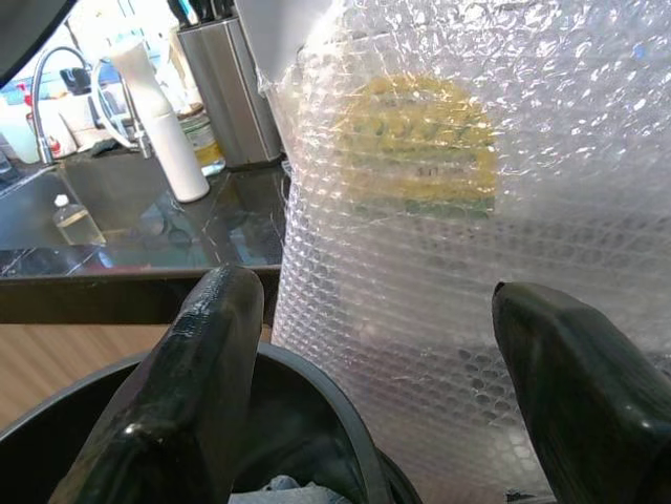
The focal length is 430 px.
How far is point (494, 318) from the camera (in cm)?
10.3
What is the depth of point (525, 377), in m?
0.084
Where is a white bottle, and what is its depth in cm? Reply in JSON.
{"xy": [171, 146], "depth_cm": 64.8}
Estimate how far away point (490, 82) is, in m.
0.159
